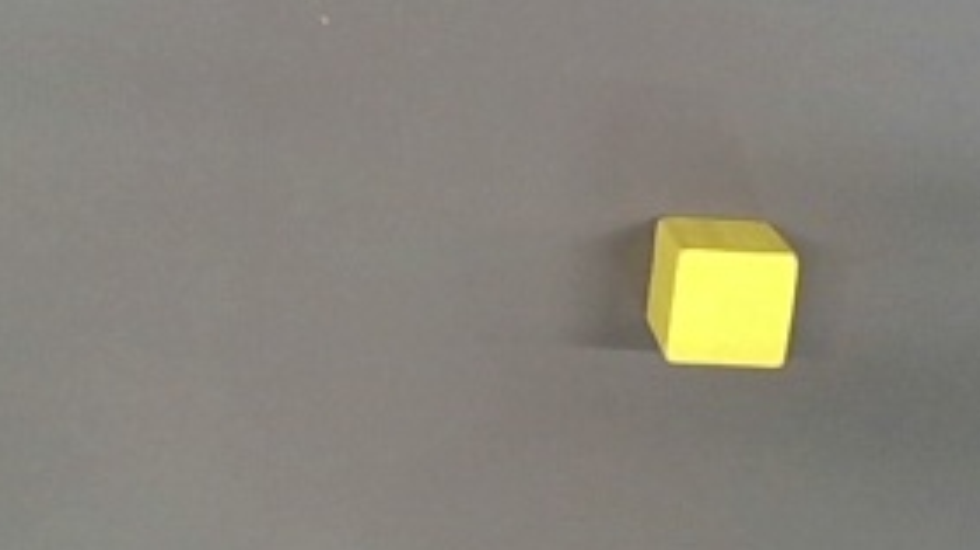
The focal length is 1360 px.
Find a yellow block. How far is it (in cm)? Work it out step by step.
Pixel: (719, 306)
Edges: (717, 362), (727, 218)
Size in pixels = √((727 - 717)² + (362 - 218)²) = 144 px
True size ≈ 6.2 cm
Distance = focal length × true size / size in pixels = 1360 × 6.2 / 144 = 58.6 cm
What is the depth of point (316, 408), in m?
0.617
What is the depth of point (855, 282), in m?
0.599
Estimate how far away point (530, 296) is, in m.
0.603
